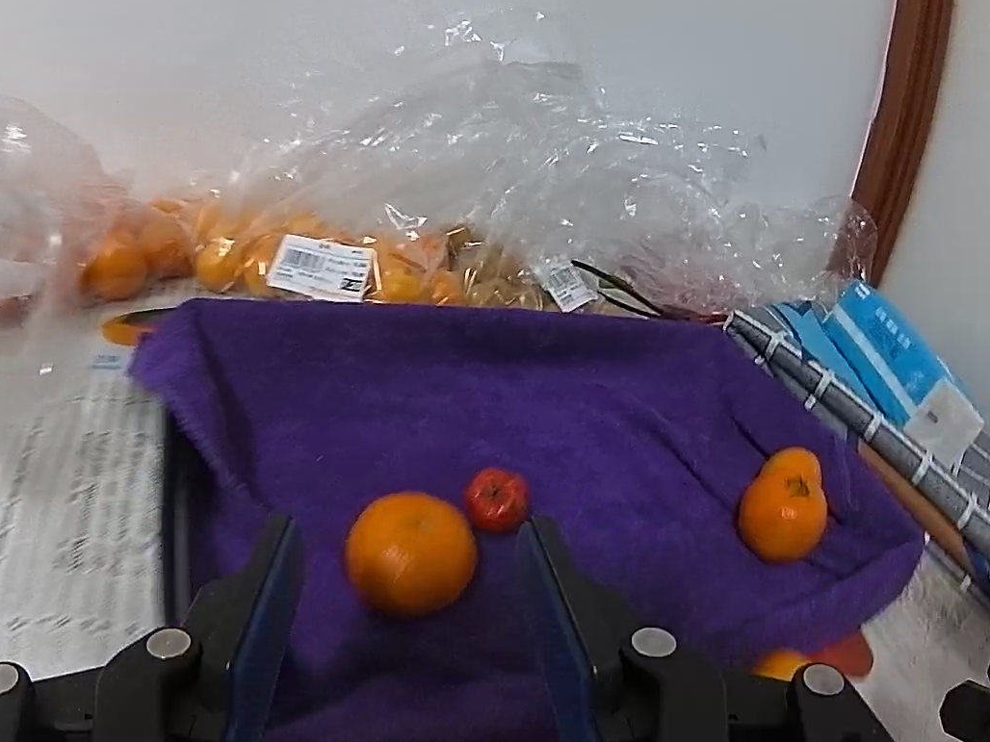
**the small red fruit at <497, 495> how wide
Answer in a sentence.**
To grasp the small red fruit at <497, 495>, the gripper must open about 2.3 centimeters.

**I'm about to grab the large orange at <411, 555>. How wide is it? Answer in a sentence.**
A gripper closing on the large orange at <411, 555> needs an opening of about 4.1 centimeters.

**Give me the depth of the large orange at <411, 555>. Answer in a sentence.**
The large orange at <411, 555> is at a depth of 16.9 centimeters.

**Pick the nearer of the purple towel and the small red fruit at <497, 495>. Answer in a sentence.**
Of the small red fruit at <497, 495> and the purple towel, the one nearer the lens is the small red fruit.

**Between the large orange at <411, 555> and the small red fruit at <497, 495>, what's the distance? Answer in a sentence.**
The large orange at <411, 555> and the small red fruit at <497, 495> are 5.2 centimeters apart.

